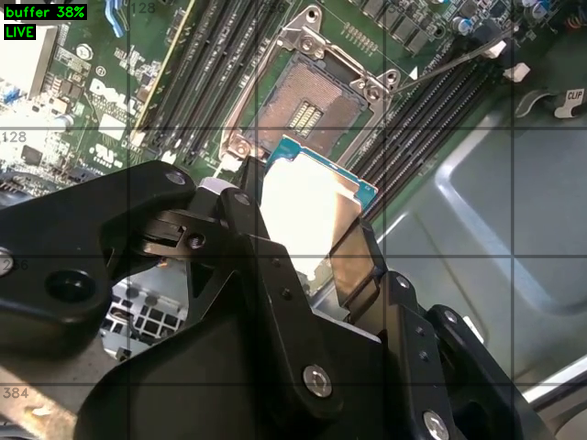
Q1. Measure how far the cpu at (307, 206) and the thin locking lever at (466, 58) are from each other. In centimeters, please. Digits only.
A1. 9.9

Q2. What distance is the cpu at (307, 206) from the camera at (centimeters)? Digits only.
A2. 14.3

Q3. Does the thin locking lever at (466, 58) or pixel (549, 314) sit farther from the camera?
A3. thin locking lever at (466, 58)

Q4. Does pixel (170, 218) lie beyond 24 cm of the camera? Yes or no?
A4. No.

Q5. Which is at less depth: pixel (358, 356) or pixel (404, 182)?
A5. pixel (358, 356)

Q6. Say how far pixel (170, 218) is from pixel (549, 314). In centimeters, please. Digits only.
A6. 14.0

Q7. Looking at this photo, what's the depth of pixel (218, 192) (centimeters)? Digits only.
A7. 11.9

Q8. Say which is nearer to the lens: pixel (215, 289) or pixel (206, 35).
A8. pixel (215, 289)

